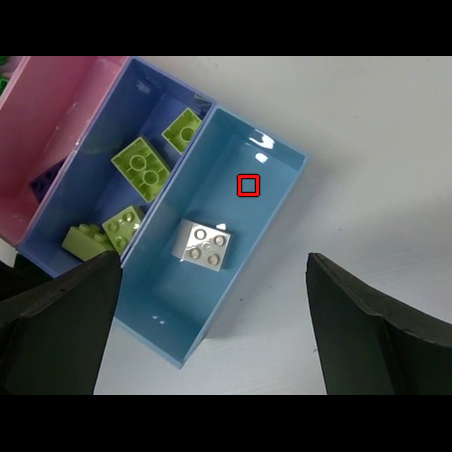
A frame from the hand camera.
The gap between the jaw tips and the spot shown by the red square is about 0.185 meters.
